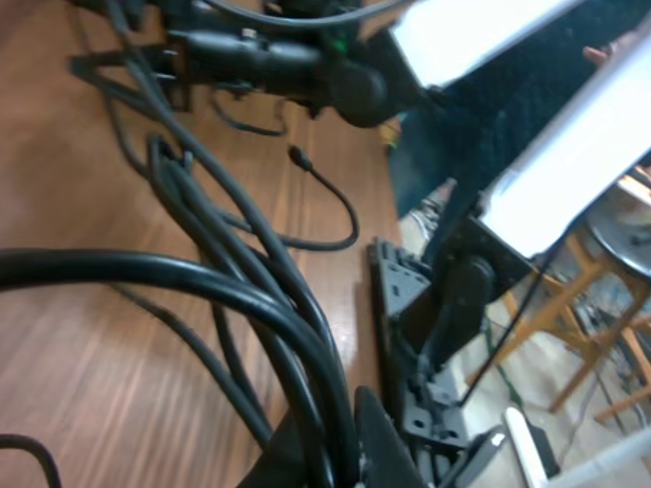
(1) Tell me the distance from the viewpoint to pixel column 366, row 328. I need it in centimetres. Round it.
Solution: 45 cm.
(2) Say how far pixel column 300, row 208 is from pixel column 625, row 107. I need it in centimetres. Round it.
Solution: 34 cm.
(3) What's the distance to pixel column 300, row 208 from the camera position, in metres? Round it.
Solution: 0.54 m.
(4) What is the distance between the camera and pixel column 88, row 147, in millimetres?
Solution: 427 mm.
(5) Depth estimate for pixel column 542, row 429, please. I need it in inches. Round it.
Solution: 69 in.
